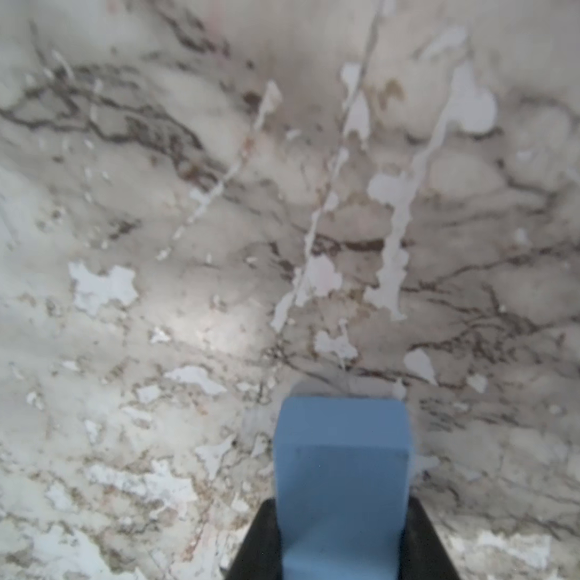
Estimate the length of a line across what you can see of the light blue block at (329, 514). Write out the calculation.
Physical size: about 2.8 cm
Edge pixels: (277, 513), (404, 517)
Size in pixels = sqrt((404 - 277)^2 + (517 - 513)^2) = 127 px
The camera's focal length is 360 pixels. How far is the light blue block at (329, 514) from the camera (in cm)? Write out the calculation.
Depth = focal length * physical size / size in pixels = 360 * 2.8 / 127 = 7.9 cm
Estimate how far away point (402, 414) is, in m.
0.08
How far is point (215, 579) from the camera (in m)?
0.12
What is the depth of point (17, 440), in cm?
9.8
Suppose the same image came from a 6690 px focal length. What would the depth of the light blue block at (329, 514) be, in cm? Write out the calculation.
Depth = focal length * physical size / size in pixels = 6690 * 2.8 / 127 = 147.5 cm
